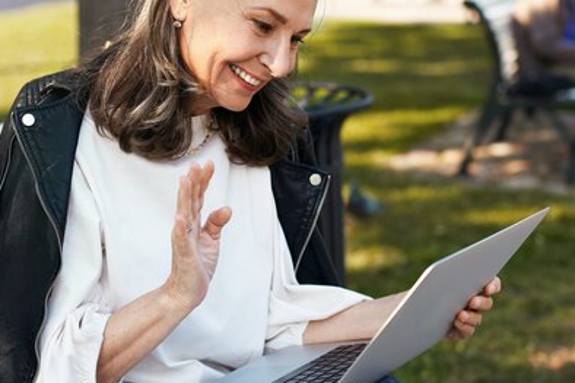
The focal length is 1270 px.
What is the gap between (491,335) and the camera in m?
4.87

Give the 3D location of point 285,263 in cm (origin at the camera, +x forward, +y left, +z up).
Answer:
(258, 0, -15)

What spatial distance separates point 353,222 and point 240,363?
3.86 meters

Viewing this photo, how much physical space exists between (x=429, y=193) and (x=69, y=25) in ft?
25.8

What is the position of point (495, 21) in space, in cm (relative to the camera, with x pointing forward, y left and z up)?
(719, -118, 96)

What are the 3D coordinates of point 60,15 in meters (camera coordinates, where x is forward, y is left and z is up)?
(15.13, 2.70, 2.09)

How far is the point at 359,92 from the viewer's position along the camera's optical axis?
3969mm

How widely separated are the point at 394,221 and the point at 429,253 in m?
0.61

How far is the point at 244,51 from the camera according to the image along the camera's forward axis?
2295 millimetres

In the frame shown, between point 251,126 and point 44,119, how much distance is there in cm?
44

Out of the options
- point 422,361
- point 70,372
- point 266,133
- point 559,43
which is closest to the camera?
point 70,372

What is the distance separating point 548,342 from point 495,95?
2.81m

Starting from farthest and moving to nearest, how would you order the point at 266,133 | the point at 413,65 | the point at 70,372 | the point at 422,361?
the point at 413,65, the point at 422,361, the point at 266,133, the point at 70,372

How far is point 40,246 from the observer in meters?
2.15

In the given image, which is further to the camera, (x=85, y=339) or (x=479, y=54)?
(x=479, y=54)

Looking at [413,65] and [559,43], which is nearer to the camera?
[559,43]

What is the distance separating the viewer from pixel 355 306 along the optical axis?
8.42ft

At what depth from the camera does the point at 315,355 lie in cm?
248

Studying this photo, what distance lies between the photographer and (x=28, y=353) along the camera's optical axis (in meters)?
2.14

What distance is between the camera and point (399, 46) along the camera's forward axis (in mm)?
12736

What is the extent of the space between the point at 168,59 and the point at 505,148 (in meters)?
5.96

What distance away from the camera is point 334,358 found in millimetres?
2430

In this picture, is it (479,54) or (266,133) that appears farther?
(479,54)
